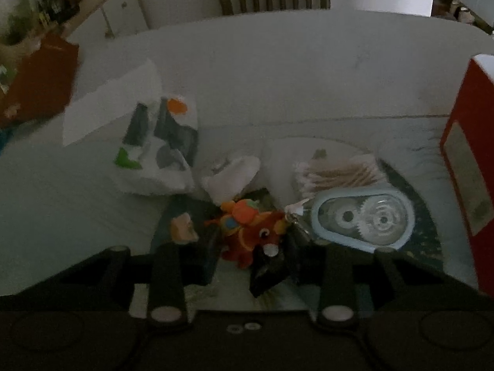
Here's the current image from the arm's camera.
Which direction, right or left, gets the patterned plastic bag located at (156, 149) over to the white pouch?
right
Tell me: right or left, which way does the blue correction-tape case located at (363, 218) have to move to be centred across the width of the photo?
left
